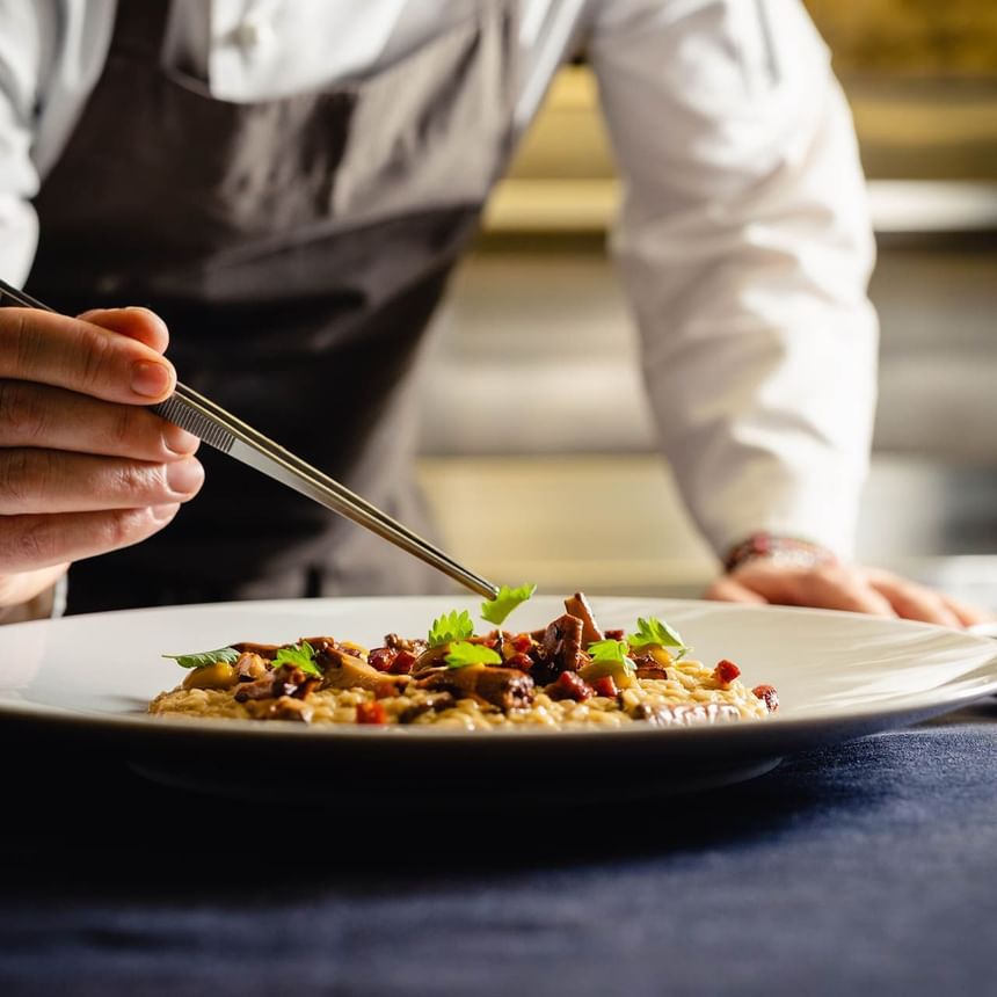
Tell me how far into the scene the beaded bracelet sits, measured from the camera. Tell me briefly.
Its depth is about 102.5 cm.
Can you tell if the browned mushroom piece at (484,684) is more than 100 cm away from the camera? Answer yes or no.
No
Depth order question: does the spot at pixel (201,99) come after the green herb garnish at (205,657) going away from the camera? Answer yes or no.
Yes
